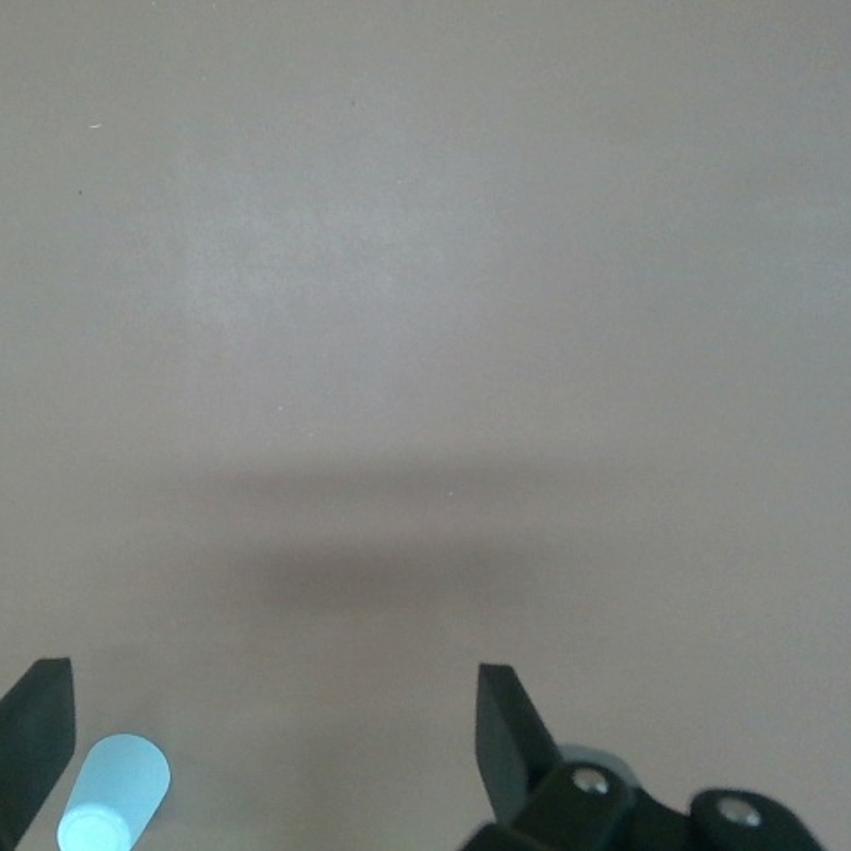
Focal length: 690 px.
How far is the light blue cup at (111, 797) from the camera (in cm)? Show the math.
True span ≈ 6.5 cm
Edges: (77, 783), (152, 815)
Span in the image = sqrt((152 - 77)^2 + (815 - 783)^2) = 82 px
Distance from the camera = focal length * true span / span in the image = 690 * 6.5 / 82 = 54.7 cm
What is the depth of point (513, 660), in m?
0.577
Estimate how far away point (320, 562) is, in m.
0.569
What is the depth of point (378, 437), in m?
0.555
